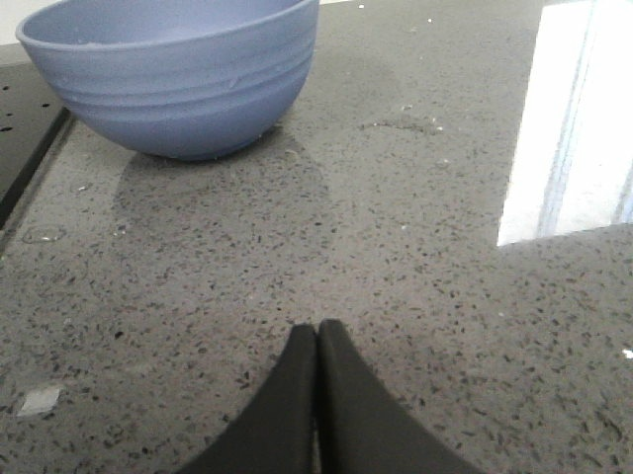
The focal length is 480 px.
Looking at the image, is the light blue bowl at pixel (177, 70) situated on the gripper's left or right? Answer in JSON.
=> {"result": "left"}
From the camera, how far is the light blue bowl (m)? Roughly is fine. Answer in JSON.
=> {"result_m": 0.20}
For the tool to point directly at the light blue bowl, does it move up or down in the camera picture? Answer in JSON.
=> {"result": "up"}
